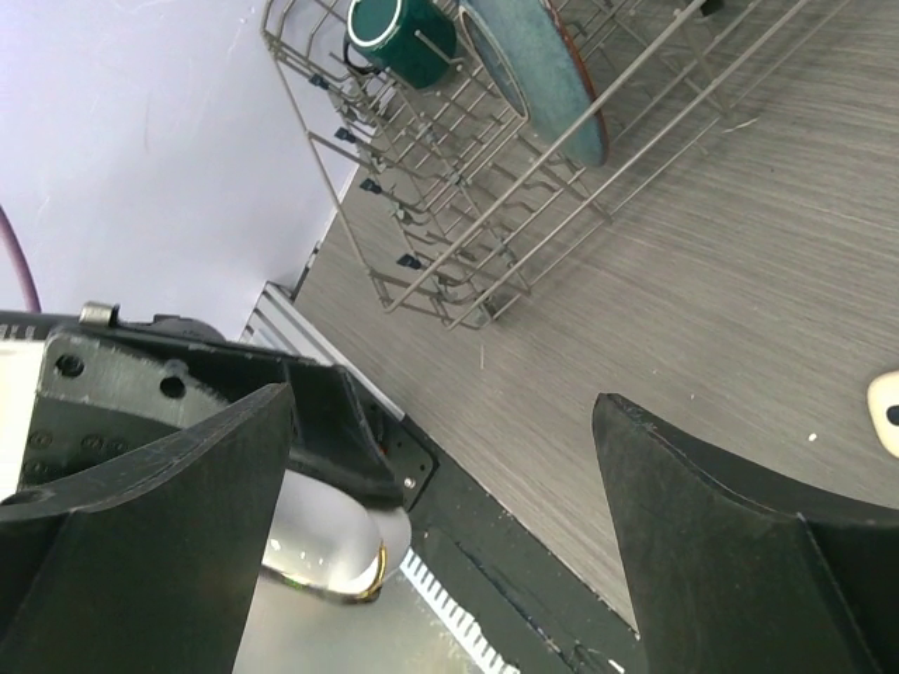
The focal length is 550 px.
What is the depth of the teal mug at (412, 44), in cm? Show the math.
Actual size ~ 11.6 cm
Opposite edges: (346, 44), (457, 44)
Apparent size = 457 - 346 = 111 px
Distance from the camera = focal length * actual size / apparent size = 550 * 11.6 / 111 = 57.5 cm
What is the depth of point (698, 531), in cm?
8.6
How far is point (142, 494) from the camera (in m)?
0.077
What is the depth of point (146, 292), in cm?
68.9
